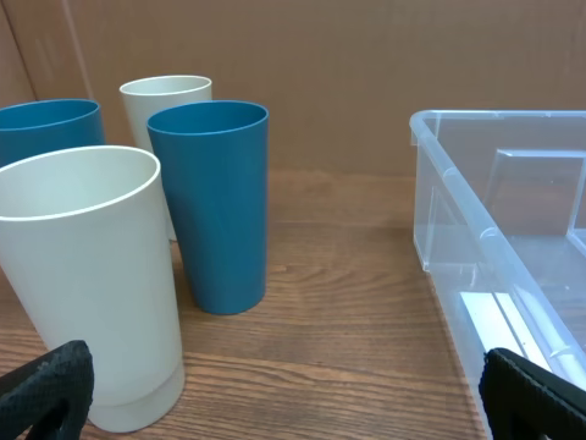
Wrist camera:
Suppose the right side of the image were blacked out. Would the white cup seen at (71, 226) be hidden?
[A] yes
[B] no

B

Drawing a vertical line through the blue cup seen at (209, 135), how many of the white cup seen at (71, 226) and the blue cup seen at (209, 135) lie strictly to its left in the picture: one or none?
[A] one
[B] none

A

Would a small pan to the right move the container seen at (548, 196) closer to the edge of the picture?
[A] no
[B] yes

A

